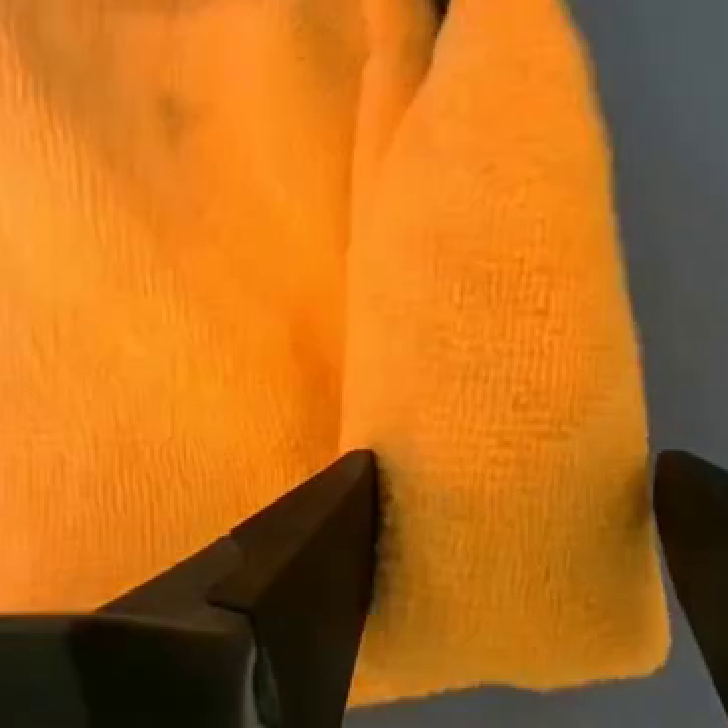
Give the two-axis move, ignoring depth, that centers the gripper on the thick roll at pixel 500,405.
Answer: Left by 0.1in, up by 0.6in.
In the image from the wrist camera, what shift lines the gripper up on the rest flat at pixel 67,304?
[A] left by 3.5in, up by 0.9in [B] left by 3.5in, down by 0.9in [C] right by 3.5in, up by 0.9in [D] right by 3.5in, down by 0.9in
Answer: [A]
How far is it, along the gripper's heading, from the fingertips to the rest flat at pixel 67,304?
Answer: 1.2in.
